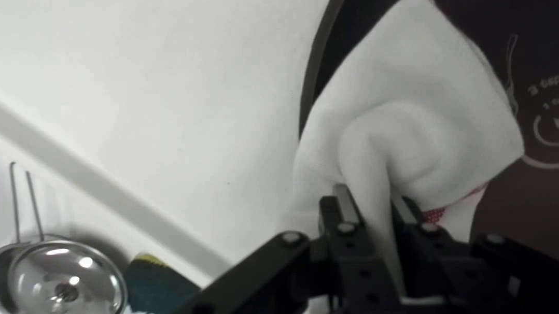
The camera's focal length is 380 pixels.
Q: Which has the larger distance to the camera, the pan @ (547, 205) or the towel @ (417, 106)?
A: the pan
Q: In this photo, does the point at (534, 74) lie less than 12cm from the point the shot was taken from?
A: no
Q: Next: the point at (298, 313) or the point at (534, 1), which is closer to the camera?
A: the point at (298, 313)
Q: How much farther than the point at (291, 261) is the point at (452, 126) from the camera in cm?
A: about 3.5cm
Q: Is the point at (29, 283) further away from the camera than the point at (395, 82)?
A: yes
